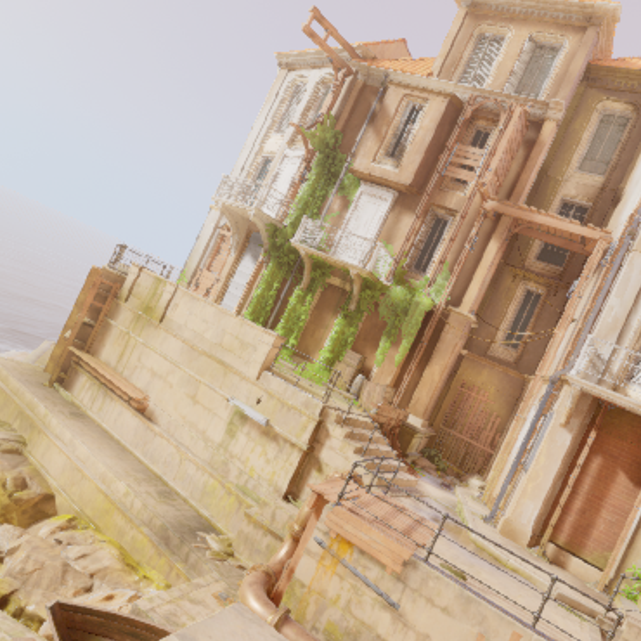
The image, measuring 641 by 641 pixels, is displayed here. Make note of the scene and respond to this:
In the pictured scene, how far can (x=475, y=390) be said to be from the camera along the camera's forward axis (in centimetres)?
2113

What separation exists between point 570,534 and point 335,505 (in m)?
7.22

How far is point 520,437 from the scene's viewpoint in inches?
702

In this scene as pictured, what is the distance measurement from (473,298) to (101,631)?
1526 cm

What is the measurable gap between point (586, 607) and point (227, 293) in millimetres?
18527

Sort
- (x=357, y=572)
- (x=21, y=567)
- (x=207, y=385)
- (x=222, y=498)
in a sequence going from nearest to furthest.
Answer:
1. (x=357, y=572)
2. (x=21, y=567)
3. (x=222, y=498)
4. (x=207, y=385)

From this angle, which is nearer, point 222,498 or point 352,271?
point 222,498

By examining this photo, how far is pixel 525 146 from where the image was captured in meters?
20.8

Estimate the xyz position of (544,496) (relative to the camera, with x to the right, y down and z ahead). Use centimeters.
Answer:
(585, 458, 1450)

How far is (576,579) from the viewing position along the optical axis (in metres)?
13.7

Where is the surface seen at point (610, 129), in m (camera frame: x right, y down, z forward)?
(11.30, -7.46, 21.68)

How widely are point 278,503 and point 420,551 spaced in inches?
200

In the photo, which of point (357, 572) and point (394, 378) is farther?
point (394, 378)

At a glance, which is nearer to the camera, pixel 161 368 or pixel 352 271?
pixel 161 368

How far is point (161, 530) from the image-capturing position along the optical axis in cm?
1468

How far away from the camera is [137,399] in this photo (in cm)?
1843

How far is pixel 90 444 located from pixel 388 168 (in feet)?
49.1

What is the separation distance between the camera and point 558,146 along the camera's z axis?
21897 mm

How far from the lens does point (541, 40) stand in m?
21.6

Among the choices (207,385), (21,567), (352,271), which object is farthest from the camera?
(352,271)

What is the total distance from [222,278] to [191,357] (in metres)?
8.03

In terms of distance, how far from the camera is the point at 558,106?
20093 mm

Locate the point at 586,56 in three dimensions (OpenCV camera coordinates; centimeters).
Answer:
(979, -972, 2048)
